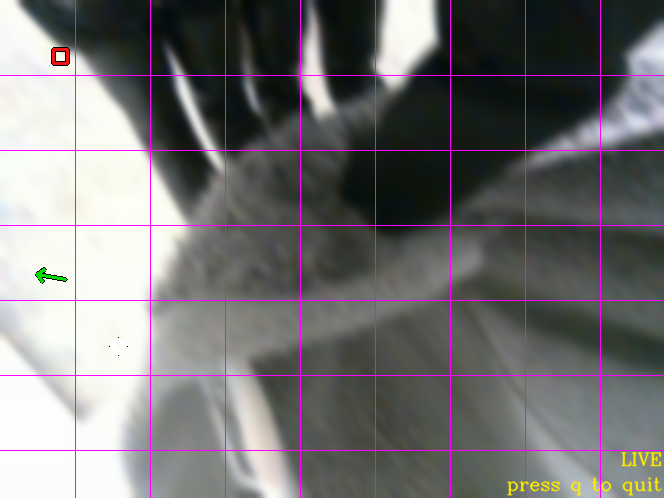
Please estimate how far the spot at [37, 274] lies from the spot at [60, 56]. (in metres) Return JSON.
{"value_m": 0.298}

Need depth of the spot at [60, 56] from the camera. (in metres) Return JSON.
{"value_m": 0.538}

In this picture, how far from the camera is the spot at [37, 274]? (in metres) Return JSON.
{"value_m": 0.566}

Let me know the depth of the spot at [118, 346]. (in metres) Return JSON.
{"value_m": 0.609}

